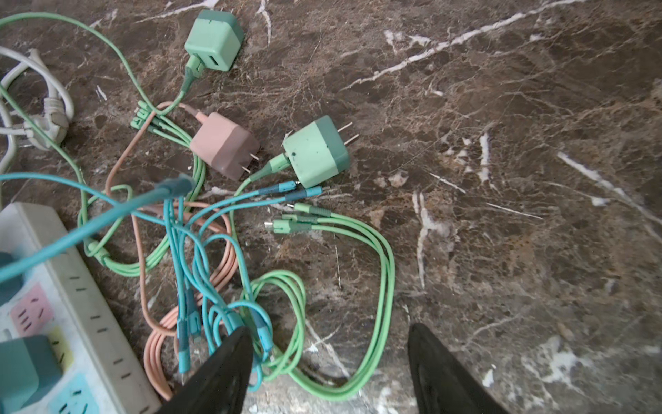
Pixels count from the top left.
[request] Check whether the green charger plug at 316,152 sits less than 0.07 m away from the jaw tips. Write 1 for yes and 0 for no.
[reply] 0
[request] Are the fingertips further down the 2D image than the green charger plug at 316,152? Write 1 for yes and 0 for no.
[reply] 1
